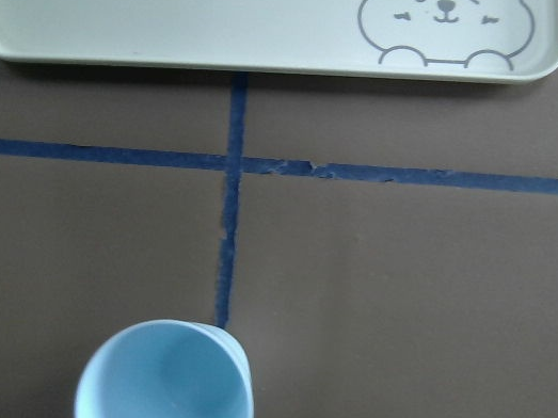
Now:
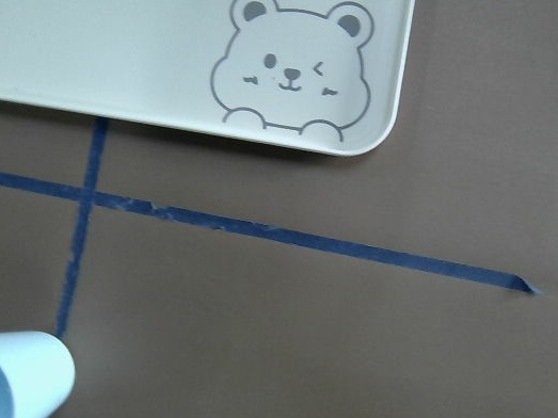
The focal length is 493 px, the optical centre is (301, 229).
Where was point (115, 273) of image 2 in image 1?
[279, 246]
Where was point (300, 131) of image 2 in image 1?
[465, 64]
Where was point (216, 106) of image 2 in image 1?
[368, 47]
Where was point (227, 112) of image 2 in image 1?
[382, 52]
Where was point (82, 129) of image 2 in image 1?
[219, 89]
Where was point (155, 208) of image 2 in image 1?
[314, 167]
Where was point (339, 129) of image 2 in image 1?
[507, 57]
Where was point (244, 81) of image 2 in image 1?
[396, 18]
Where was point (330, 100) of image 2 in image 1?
[492, 29]
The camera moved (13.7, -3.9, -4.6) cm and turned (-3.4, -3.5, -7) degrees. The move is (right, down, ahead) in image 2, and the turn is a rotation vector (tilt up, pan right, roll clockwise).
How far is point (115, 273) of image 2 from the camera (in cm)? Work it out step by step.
Match in image 1: (279, 246)
Lens distortion: small
Without the rotation = (279, 246) rotated by (3.4, 3.5, 7) degrees = (309, 216)
Shift in x = 309 - 115 = 194 px
Pixels from centre = 309 - 301 = 8 px
Depth = (focal length · move right - pixels from centre · move ahead) / shift = (493 · 13.7 - 8 · (-4.6)) / 194 = (6754.1 - (-36.8)) / 194 = 6790.9 / 194 = 35.0 cm
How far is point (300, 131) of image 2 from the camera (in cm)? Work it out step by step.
Match in image 1: (465, 64)
Lens distortion: small
Without the rotation = (465, 64) rotated by (3.4, 3.5, 7) degrees = (525, 51)
Shift in x = 525 - 300 = 225 px
Pixels from centre = 525 - 301 = 224 px
Depth = (focal length · move right - pixels from centre · move ahead) / shift = (493 · 13.7 - 224 · (-4.6)) / 225 = (6754.1 - (-1030.4)) / 225 = 7784.5 / 225 = 34.6 cm
